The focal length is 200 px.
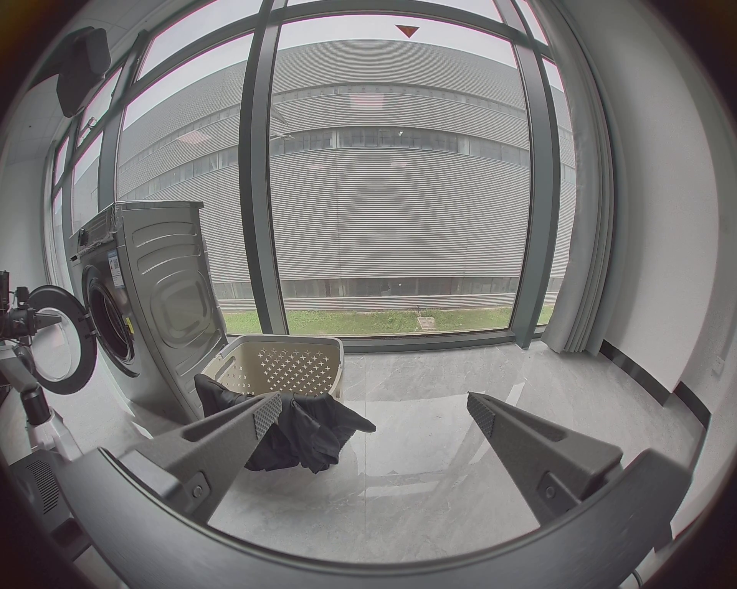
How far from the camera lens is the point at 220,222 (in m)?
0.894

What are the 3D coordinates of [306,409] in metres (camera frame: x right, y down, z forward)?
(-0.127, 0.237, 0.366)

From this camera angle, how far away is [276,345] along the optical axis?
2.055 ft

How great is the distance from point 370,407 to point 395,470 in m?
0.278

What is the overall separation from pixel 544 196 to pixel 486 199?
0.341 meters

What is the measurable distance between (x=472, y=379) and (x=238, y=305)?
1347 millimetres

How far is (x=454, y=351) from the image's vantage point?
42.70 inches

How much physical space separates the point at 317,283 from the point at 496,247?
1020mm

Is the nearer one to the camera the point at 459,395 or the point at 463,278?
the point at 459,395

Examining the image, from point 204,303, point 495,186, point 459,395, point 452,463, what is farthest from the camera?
point 495,186

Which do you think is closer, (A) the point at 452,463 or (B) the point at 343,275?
(A) the point at 452,463

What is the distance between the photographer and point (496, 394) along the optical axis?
74.7cm

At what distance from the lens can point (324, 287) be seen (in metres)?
1.060

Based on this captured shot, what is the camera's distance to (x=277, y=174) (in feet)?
2.766

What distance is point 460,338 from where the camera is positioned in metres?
1.122

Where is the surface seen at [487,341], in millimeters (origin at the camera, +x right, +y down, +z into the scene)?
(732, 296, 1110)

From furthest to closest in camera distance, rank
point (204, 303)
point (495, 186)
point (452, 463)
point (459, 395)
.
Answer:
point (495, 186), point (459, 395), point (204, 303), point (452, 463)

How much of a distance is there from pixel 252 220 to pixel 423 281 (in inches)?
35.26

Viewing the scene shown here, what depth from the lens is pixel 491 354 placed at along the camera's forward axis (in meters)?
1.027

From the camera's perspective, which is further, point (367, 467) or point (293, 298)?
point (293, 298)

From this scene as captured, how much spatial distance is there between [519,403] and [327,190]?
131.9cm

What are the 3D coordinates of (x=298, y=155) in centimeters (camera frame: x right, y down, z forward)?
(-33.7, -66.9, 81.5)

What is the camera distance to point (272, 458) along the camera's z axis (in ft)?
1.231
